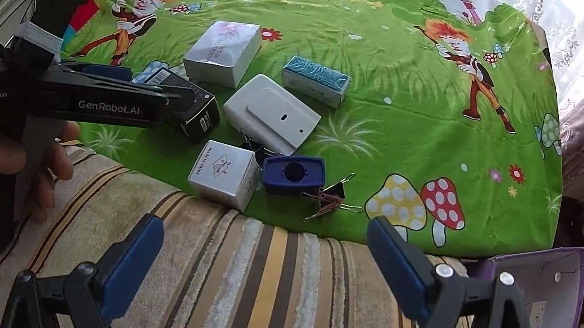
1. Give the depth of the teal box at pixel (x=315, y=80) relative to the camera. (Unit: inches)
9.9 in
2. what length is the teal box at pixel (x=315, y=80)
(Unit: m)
0.071 m
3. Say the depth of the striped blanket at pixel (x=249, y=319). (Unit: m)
0.110 m
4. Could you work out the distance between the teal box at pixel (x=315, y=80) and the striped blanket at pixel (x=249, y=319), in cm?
21.8 cm
